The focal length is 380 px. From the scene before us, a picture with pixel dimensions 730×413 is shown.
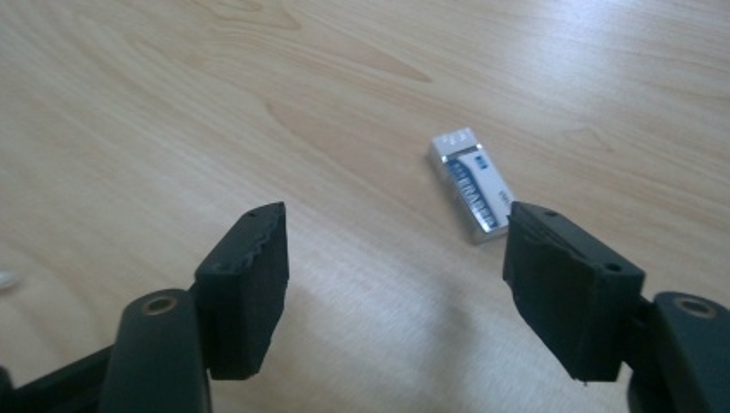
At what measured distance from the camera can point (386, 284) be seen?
131mm

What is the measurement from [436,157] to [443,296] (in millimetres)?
55

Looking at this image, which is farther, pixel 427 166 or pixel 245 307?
pixel 427 166

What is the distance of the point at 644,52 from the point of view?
0.629ft

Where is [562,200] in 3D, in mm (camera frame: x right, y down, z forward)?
(80, -2, 151)

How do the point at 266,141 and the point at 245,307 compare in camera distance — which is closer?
the point at 245,307

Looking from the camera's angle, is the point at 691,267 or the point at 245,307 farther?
the point at 691,267

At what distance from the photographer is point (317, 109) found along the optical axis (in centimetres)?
16.4

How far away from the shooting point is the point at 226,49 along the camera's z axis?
0.178 meters

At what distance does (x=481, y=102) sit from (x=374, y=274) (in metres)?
0.096

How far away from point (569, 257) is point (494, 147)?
0.312 feet

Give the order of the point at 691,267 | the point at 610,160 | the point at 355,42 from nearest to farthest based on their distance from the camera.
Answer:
the point at 691,267
the point at 610,160
the point at 355,42

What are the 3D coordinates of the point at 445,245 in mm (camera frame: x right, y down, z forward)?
(30, 15, 138)

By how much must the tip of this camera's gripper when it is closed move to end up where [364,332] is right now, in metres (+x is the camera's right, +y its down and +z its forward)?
(-0.009, 0.035, 0.011)

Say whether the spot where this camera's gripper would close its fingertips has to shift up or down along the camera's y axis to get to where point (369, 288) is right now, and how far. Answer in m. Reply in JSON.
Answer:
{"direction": "down", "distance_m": 0.022}

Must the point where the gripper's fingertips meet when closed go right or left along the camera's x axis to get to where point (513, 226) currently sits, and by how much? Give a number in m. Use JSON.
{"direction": "right", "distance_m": 0.028}

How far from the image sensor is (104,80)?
0.545ft

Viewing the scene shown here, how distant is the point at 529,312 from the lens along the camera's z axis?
0.088 m

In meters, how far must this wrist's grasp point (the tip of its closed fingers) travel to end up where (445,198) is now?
0.042

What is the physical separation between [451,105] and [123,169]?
0.140 meters

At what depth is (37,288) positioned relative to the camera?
0.126m

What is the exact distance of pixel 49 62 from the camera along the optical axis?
0.169m

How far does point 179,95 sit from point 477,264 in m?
0.144

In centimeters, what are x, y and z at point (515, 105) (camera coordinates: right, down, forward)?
(6.9, -4.6, 17.1)

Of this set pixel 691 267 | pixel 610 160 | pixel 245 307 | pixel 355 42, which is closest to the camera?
pixel 245 307

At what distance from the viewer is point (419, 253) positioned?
0.447ft

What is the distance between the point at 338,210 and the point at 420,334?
53 millimetres
